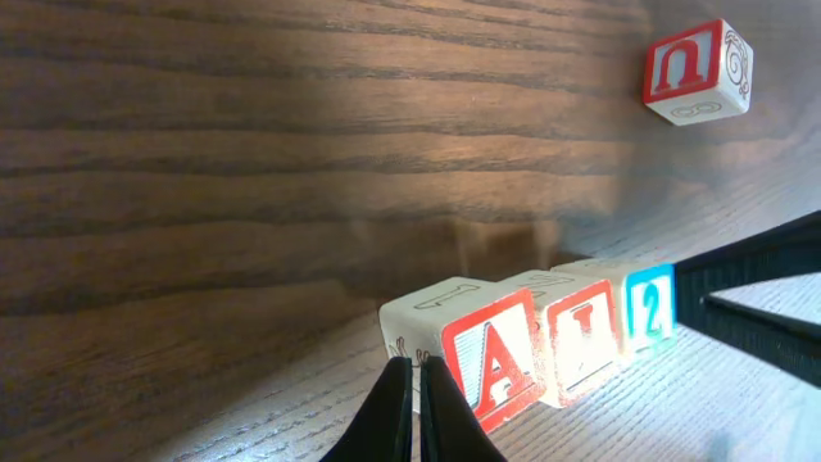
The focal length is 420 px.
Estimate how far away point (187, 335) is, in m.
0.092
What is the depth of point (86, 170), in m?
0.082
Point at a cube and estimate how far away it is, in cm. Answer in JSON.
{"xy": [577, 315], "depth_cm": 11.3}
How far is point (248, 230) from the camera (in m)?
0.099
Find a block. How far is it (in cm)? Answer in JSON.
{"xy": [699, 59], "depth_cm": 16.7}
